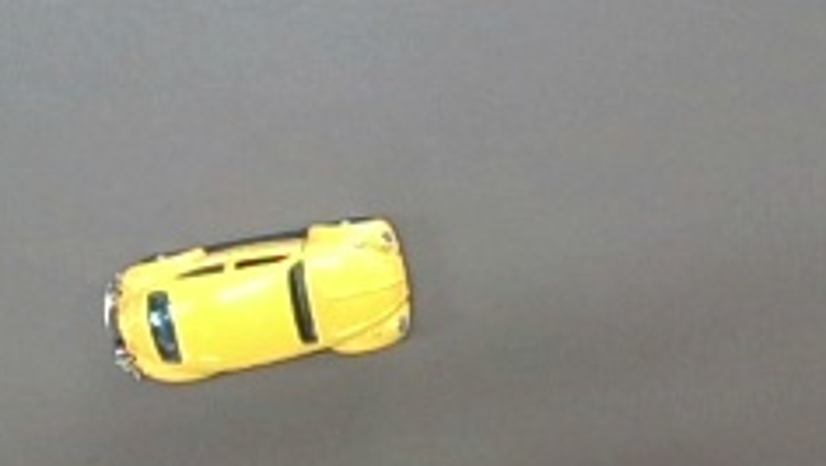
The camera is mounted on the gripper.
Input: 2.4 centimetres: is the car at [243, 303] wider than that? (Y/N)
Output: Y
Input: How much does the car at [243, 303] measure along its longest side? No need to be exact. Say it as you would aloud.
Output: Eleven centimetres
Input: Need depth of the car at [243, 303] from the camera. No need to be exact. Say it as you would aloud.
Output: Forty-seven centimetres
